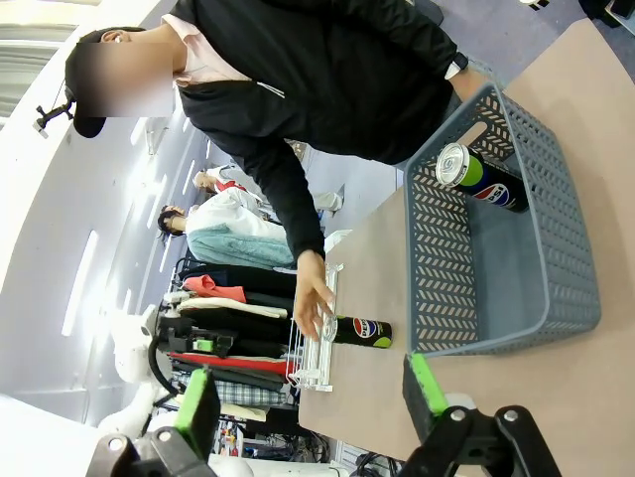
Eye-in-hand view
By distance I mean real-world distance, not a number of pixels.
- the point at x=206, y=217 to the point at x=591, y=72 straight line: 172 cm.
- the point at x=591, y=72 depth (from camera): 34 cm.
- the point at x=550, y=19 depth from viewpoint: 114 cm.
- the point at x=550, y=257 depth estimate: 28 cm.
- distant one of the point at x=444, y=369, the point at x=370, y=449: The point at x=370, y=449.
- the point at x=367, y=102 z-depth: 66 cm.
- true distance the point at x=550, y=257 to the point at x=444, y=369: 32 cm.
